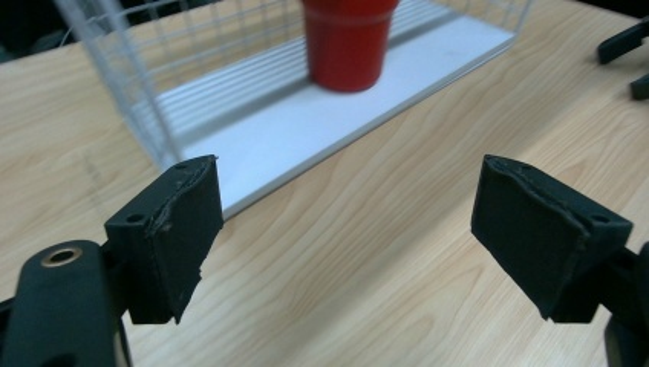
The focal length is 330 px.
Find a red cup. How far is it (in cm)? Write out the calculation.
Position in the image: (348, 43)
Endpoints: (306, 46), (386, 46)
Apparent span = 386 − 306 = 80 px
True span ≈ 6.9 cm
Distance from the camera = focal length × true span ÷ apparent span = 330 × 6.9 ÷ 80 = 28.5 cm
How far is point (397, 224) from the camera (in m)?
0.23
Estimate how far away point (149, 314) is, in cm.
7.5
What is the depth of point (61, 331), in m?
0.05
